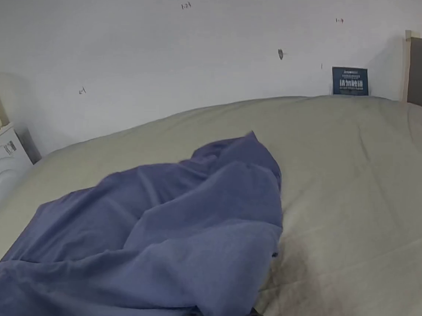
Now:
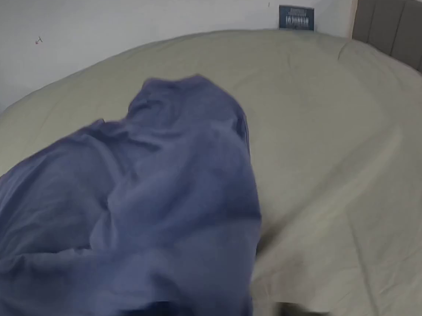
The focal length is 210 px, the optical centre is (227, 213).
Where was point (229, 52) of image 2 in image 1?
[291, 131]
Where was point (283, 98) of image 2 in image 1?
[372, 216]
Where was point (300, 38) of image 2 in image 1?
[361, 107]
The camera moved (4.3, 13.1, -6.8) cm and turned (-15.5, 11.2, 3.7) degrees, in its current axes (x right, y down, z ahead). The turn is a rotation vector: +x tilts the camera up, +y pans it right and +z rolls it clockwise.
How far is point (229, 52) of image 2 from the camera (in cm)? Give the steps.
Same point in image 1: (291, 131)
Lens distortion: too large to triangulate
Depth ≈ 47.7 cm
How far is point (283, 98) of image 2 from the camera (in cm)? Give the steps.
Same point in image 1: (372, 216)
Lens distortion: too large to triangulate
Depth ≈ 33.2 cm
